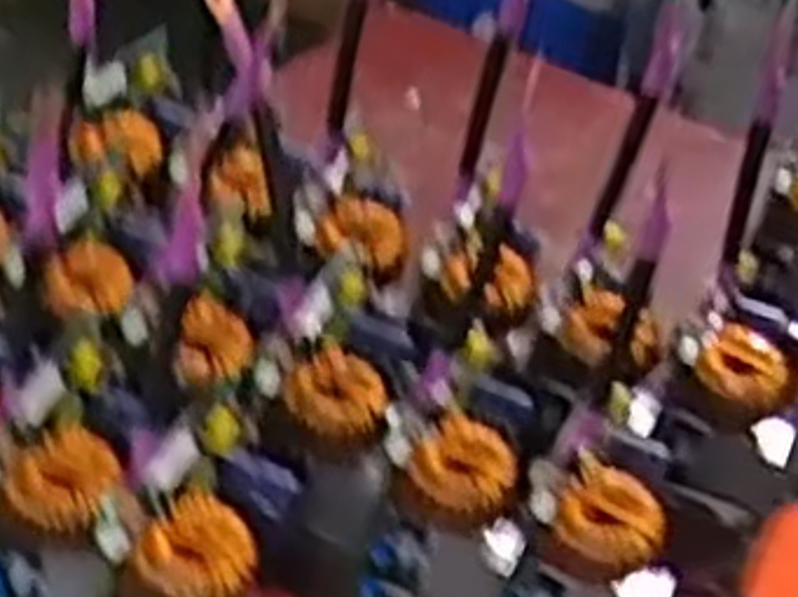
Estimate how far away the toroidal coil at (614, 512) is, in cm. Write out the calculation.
Edge pixels: (558, 493), (662, 545)
Physical size ≈ 5.5 cm
Apparent size = sqrt((662 - 558)^2 + (545 - 493)^2) = 116 px
Focal length ≈ 1540 px
Depth = focal length * physical size / apparent size = 1540 * 5.5 / 116 = 73.0 cm
